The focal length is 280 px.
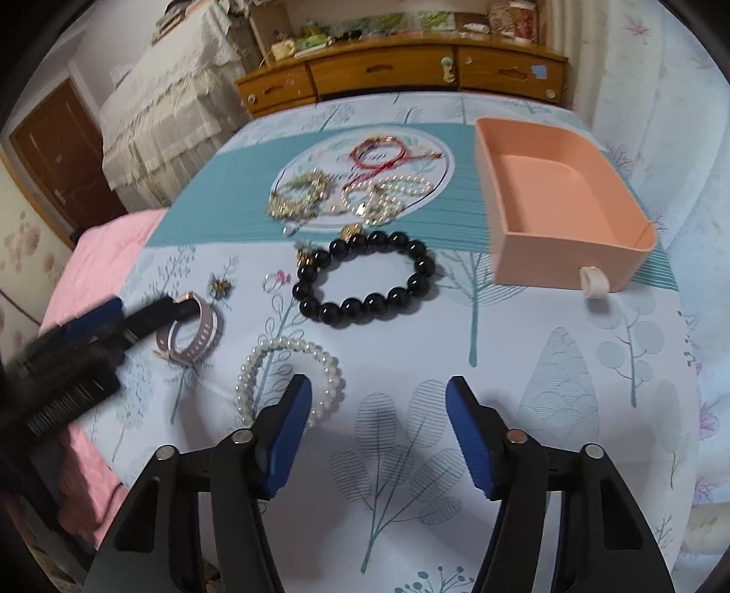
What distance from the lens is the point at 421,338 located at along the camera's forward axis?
0.17 m

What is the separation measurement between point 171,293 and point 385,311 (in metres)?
0.24

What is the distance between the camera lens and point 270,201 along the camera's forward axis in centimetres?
27.0

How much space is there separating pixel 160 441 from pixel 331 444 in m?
0.16

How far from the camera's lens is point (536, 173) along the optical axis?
0.741 ft

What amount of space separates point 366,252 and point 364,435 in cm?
13.3

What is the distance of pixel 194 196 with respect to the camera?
34.4cm

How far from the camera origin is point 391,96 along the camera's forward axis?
385 millimetres

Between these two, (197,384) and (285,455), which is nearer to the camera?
(285,455)

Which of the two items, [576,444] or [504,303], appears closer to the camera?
[576,444]

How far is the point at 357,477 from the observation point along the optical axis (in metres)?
0.14

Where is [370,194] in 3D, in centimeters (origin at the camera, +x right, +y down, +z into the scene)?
(-0.6, -10.9, 23.8)

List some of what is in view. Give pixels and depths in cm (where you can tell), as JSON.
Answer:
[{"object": "small ring", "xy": [274, 281]}, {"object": "white pearl bracelet", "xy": [288, 379]}, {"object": "pink watch band", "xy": [194, 331]}, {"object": "wooden dresser", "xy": [402, 69]}, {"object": "black bead bracelet", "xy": [365, 278]}, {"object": "empty peach tray", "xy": [561, 201], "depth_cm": 20.4}]

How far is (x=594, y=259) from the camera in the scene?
0.13m

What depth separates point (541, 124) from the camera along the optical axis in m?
0.20

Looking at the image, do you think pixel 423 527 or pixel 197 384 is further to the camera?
pixel 197 384

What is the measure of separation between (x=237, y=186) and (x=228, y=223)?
8.3cm

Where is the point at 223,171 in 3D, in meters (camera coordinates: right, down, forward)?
(-0.247, -0.229, 0.359)
